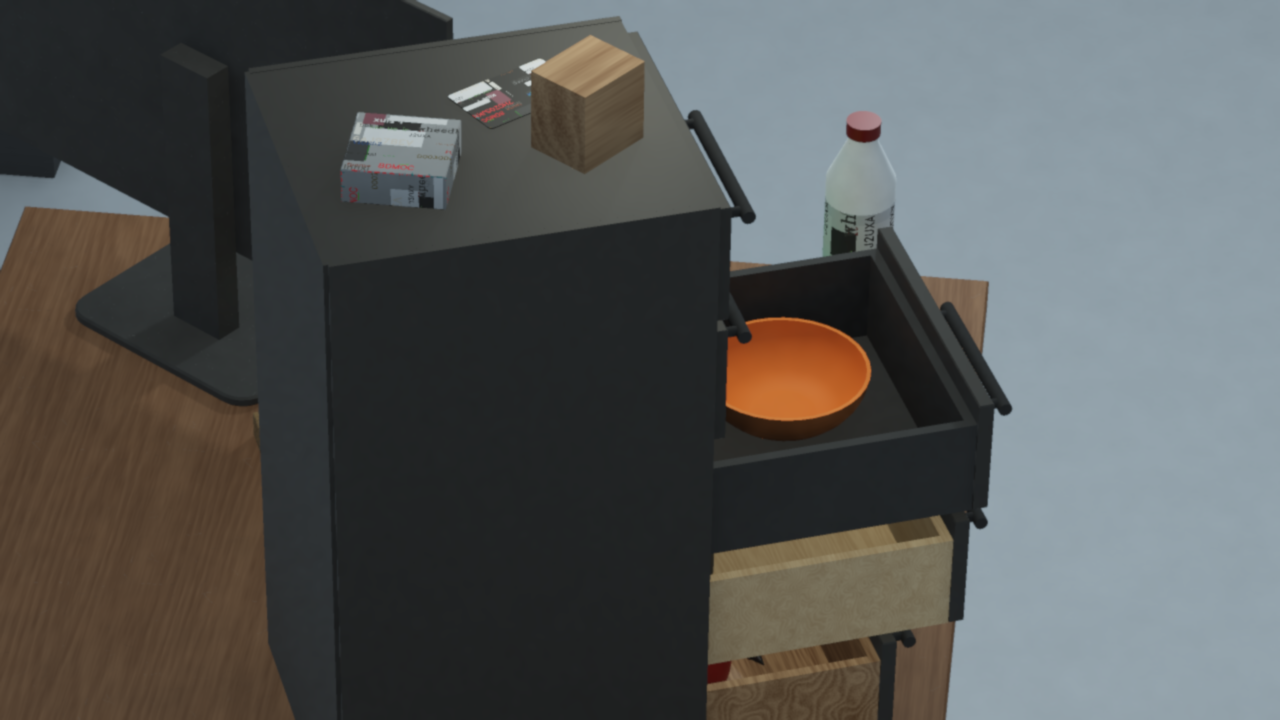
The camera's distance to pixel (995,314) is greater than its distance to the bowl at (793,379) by 2.0 m.
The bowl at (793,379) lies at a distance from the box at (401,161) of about 0.5 m.
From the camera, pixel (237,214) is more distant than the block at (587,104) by 0.7 m.
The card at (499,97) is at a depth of 3.5 m.
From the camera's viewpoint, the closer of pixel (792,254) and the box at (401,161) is the box at (401,161).
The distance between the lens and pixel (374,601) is 3.5 m.
